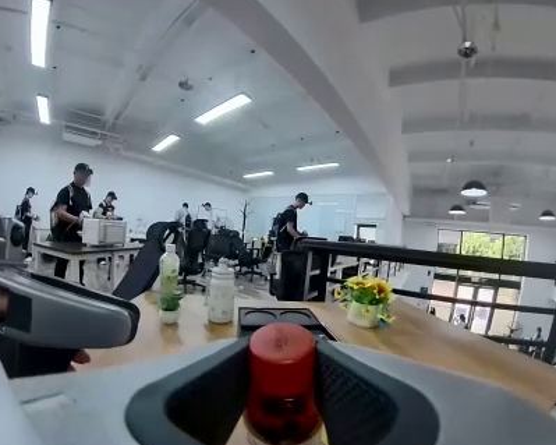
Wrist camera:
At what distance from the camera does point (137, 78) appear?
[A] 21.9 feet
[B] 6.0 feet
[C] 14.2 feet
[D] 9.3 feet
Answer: [D] 9.3 feet
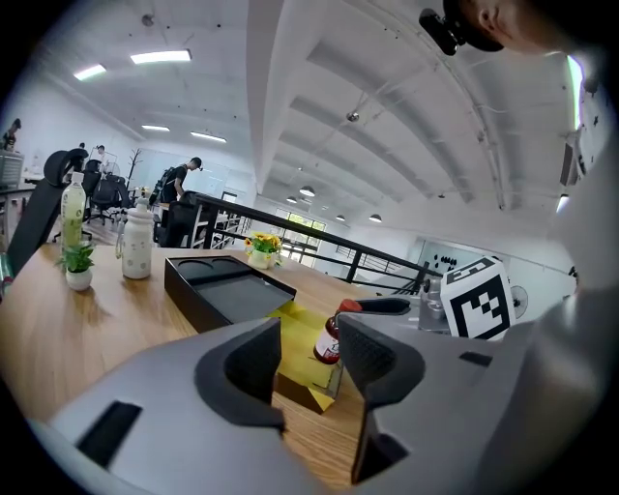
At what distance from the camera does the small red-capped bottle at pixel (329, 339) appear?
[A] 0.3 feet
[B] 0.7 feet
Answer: [B] 0.7 feet
